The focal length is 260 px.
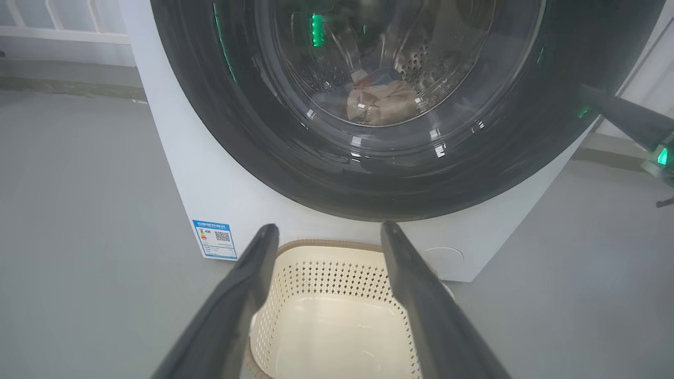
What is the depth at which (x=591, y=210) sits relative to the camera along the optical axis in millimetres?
793

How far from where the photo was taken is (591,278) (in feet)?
1.90

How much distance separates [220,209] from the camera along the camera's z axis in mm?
430

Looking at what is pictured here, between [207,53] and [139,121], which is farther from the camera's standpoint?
[139,121]

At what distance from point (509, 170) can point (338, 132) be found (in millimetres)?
215

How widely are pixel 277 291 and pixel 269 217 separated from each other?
0.409ft

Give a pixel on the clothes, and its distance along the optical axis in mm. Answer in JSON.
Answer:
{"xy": [382, 102], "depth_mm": 414}

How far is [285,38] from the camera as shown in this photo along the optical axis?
29.5cm

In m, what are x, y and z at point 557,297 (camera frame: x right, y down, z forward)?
(0.474, 0.244, 0.536)

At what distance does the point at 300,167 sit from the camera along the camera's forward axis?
33.3cm

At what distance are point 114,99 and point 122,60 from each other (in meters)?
0.17

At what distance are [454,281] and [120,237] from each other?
73.0 cm

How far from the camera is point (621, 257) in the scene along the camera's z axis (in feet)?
2.10

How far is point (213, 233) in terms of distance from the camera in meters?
0.47

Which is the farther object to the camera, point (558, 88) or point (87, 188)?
point (87, 188)

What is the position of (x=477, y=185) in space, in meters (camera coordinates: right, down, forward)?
(0.173, 0.002, 0.314)

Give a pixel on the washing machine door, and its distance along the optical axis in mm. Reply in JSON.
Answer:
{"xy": [295, 152], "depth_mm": 327}

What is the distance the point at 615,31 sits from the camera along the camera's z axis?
0.679 ft

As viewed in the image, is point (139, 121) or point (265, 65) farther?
point (139, 121)
